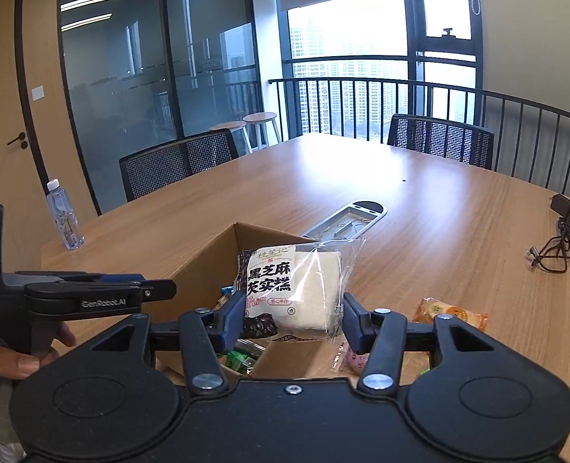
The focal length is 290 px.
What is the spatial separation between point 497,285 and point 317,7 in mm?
2516

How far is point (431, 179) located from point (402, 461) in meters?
0.84

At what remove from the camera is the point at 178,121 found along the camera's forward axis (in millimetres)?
2037

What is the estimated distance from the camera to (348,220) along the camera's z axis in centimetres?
60.2

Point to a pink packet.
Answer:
(355, 360)

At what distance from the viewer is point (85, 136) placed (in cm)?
159.9

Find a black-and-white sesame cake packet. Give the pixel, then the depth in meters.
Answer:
(293, 290), 0.136 meters

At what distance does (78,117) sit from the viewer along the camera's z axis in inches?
59.43

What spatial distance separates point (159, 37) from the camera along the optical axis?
1.68 meters

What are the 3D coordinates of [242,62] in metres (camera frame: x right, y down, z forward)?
(-0.389, -1.491, 2.247)

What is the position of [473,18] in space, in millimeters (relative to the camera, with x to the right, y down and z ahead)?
(1120, -1279, 1104)

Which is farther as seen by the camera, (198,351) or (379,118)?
(379,118)

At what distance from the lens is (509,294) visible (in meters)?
0.36

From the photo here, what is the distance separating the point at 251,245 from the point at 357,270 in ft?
0.58

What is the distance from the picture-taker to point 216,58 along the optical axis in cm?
207.1

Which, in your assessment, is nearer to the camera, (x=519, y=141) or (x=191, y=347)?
(x=191, y=347)

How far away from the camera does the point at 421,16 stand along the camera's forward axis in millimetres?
1405

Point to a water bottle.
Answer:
(65, 220)

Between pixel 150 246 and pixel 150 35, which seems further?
pixel 150 35

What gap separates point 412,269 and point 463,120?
1.49 m
